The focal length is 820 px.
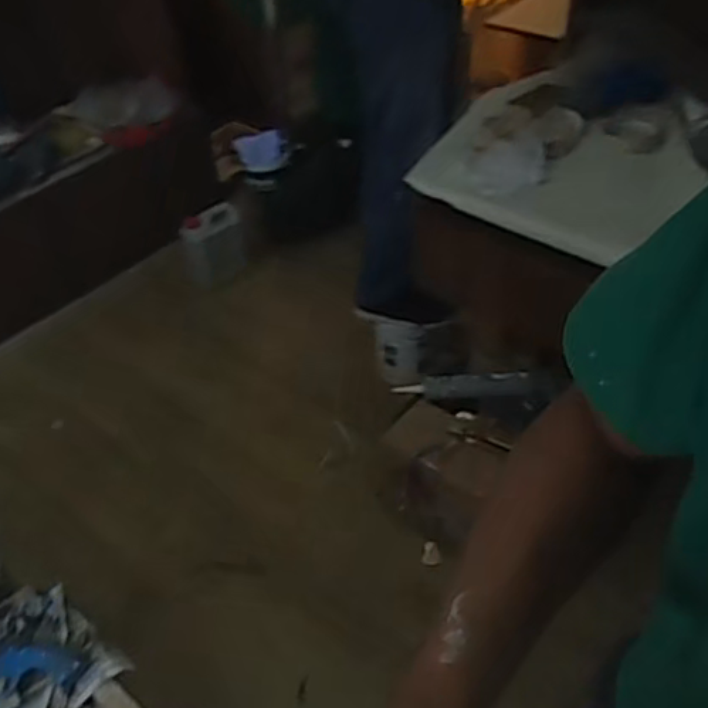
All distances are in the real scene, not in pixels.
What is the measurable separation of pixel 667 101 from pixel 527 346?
75.4 centimetres

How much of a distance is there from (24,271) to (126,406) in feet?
1.912

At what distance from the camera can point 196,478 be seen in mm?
2126

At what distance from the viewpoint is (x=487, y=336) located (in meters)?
2.067

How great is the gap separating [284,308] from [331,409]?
31.5cm

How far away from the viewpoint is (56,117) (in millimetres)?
2546

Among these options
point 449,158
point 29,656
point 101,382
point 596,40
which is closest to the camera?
point 29,656

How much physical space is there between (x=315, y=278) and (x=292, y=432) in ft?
1.528

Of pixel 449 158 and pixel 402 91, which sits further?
pixel 402 91

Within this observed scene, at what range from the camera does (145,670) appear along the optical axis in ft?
5.499

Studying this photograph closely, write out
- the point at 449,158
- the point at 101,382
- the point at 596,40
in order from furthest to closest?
the point at 101,382, the point at 596,40, the point at 449,158

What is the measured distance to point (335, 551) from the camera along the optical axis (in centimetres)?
190.4

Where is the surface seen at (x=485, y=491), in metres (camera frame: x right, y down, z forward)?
(0.261, 0.275, 1.642)

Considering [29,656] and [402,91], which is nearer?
[29,656]

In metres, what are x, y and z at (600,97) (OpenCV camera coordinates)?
(0.437, -0.455, 1.505)

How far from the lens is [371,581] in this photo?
183.2 cm

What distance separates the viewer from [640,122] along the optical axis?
57.01 inches

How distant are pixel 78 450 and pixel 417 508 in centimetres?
94.1

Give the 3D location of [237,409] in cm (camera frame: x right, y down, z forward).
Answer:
(-32.8, 15.6, 229.1)

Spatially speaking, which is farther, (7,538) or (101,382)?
(101,382)

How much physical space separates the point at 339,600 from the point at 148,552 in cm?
46.4

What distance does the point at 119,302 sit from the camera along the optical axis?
239.8 centimetres

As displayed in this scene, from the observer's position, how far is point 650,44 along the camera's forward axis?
1.534 metres
